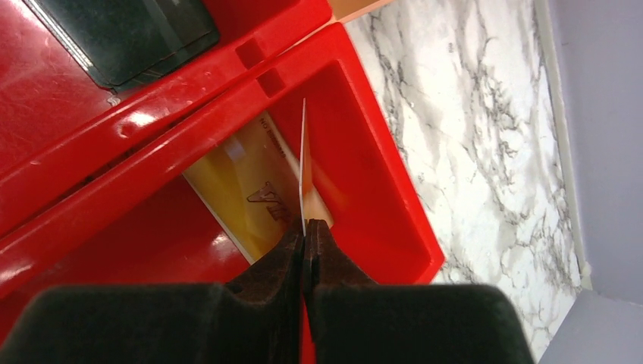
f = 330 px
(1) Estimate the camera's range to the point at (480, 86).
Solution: Approximately 11.3 inches
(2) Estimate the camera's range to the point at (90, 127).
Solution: Approximately 3.0 inches
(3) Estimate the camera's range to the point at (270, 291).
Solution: Approximately 2.8 inches
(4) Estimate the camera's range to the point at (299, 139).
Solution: Approximately 6.7 inches
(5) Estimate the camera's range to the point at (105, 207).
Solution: Approximately 3.1 inches
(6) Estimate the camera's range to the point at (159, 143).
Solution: Approximately 3.3 inches
